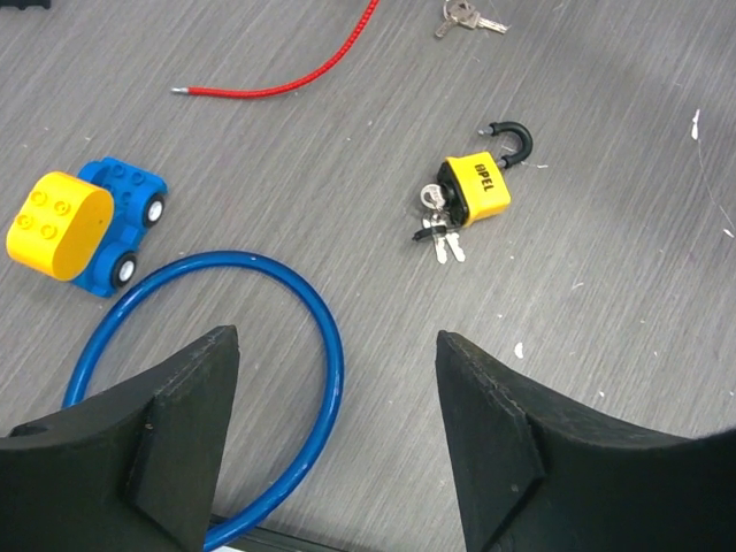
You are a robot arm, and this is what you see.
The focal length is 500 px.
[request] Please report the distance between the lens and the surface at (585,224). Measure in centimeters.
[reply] 37.9
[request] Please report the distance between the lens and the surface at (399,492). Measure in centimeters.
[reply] 33.1
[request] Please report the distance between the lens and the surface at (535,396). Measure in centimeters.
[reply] 9.4
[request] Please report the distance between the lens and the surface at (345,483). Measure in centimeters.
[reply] 33.1
